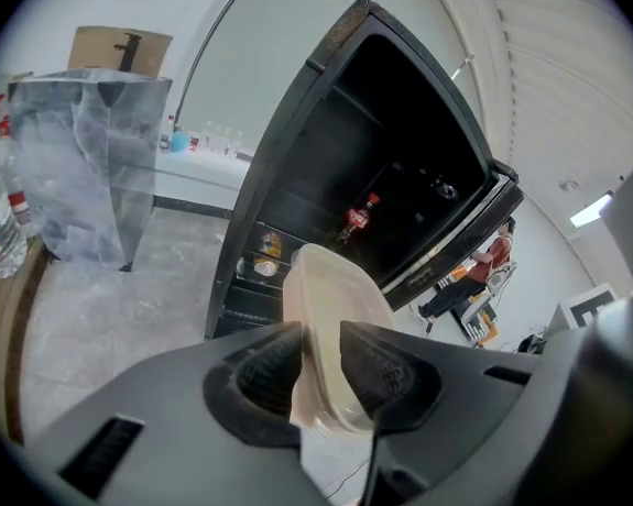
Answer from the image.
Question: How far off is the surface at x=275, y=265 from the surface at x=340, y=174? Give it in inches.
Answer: roughly 14.3 inches

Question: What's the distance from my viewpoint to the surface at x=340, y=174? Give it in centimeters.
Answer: About 52.1 centimeters.

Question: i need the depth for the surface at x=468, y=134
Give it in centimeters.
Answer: Close to 16.4 centimeters.

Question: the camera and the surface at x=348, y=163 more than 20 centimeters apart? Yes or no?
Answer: yes

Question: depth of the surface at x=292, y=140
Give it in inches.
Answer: The surface at x=292, y=140 sits about 7.0 inches away.

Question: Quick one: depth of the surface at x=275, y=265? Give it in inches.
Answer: Approximately 17.2 inches.

